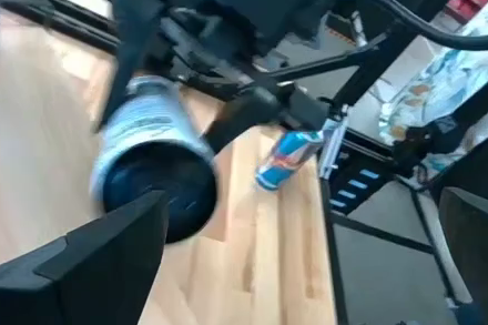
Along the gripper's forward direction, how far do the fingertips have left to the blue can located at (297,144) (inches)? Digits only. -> 16.8
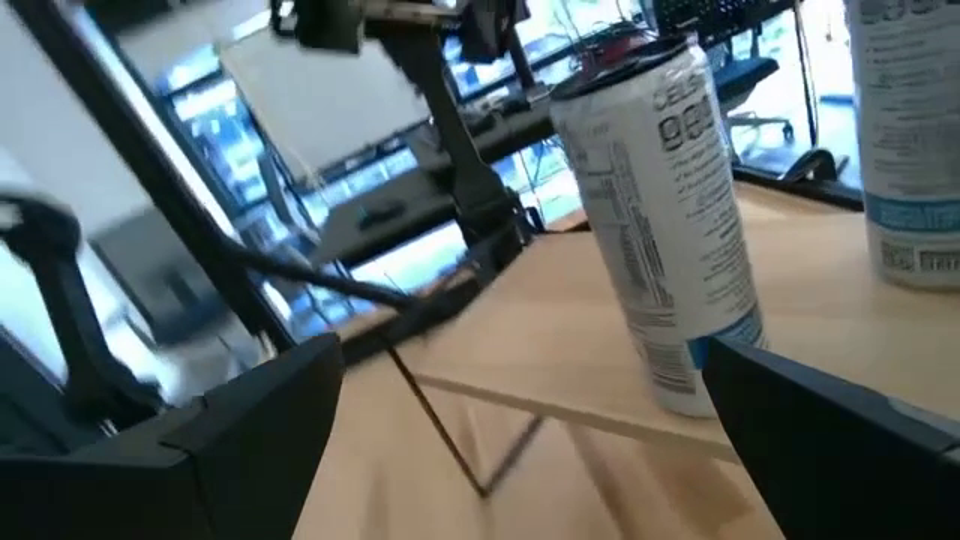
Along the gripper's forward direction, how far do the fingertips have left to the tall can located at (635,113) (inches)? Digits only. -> 2.8
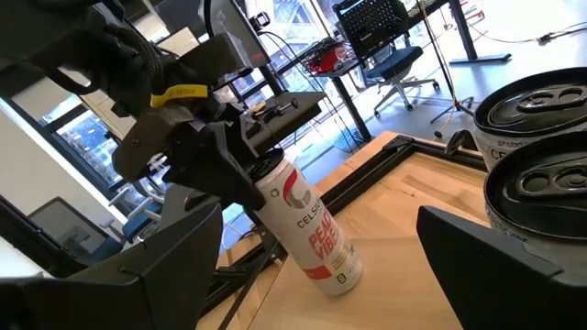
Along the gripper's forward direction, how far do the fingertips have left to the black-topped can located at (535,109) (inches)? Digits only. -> 1.7
